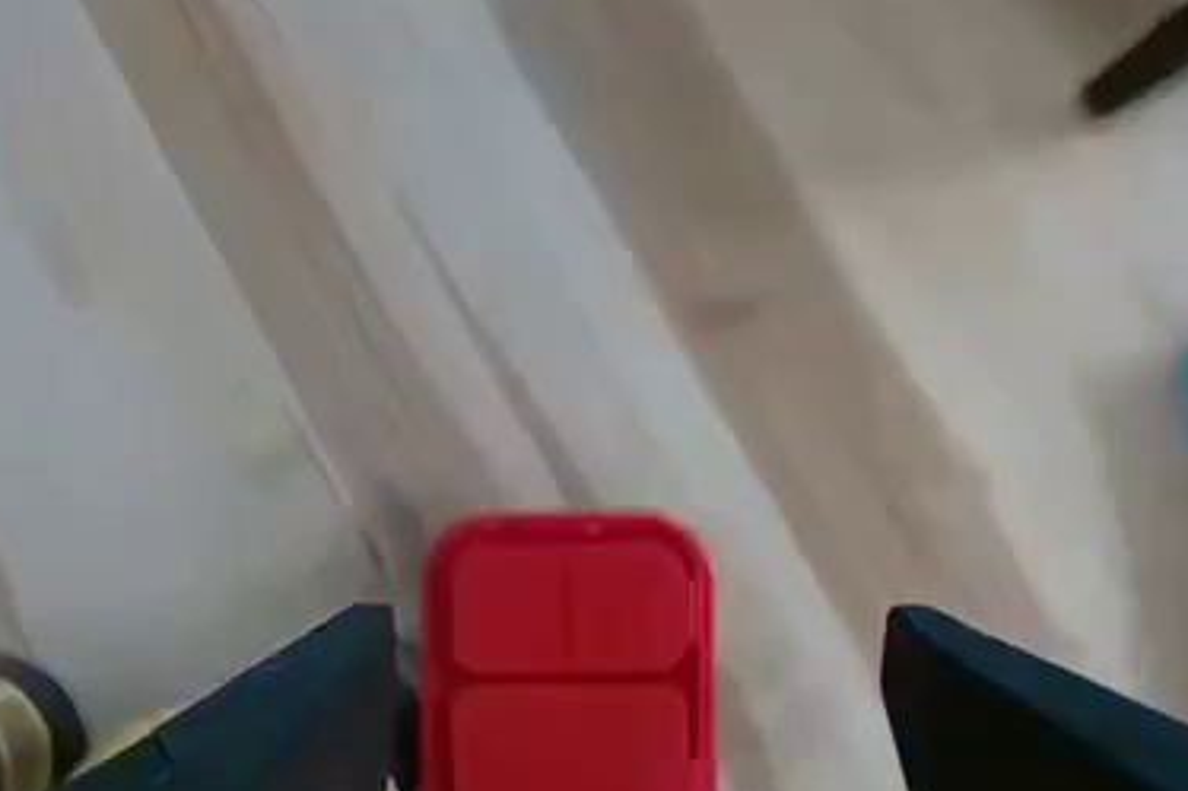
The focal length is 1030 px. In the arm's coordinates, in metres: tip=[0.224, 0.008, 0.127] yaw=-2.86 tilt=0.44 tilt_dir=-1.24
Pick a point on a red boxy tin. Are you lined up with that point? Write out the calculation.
Red boxy tin: pixel (570, 595)
Spot straight below the gripper: (626, 616)
Gap right in the picture ≈ -0.009 m
Gap up in the picture ≈ 0.003 m
Picture right, in the arm's axes = (cos(yaw), sin(yaw)) = (cos(-2.86), sin(-2.86)) = (-0.961, -0.278)
Picture up, in the arm's axes = (-sin(yaw), cos(yaw)) = (0.278, -0.961)
Move = gap right × picture right + gap up × picture up = -0.009 × (-0.961, -0.278) + 0.003 × (0.278, -0.961) = (0.009, 0.000) m
Target = tip + move = (0.224, 0.008) + (0.009, 0.000) = (0.233, 0.008) m
Distance to move = √(0.009² + 0.000²) = 0.009 m
Lined up (within 0.02 m)? 0.009 < 0.02, so yes
